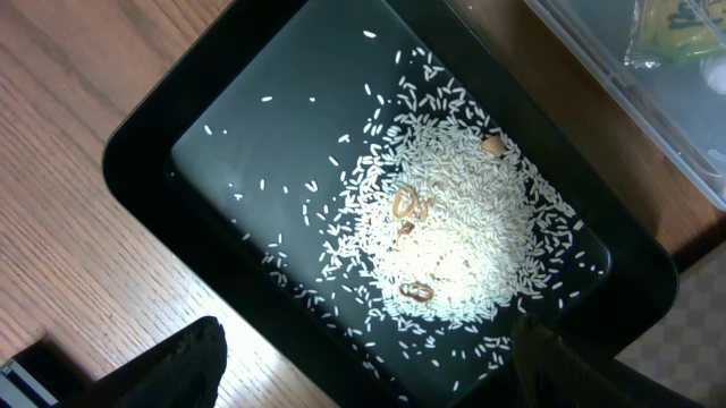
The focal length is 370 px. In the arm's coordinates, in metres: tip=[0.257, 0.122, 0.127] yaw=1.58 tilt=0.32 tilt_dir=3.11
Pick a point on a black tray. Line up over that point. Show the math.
Black tray: at (313, 64)
Where the gripper would land: (361, 229)
Error right in the image ≈ -0.029 m
Error up in the image ≈ 0.098 m
Image right, in the arm's axes = (cos(yaw), sin(yaw)) = (cos(1.58), sin(1.58)) = (-0.009, 1.000)
Image up, in the arm's axes = (-sin(yaw), cos(yaw)) = (-1.000, -0.009)
Move = error right × image right + error up × image up = -0.029 × (-0.009, 1.000) + 0.098 × (-1.000, -0.009) = (-0.098, -0.030) m
Goal = tip + move = (0.257, 0.122) + (-0.098, -0.030) = (0.159, 0.092) m
Length of the move = √((-0.098)² + (-0.030)²) = 0.102 m
Lined up before the move (within 0.02 m)? 0.102 ≥ 0.02, so no
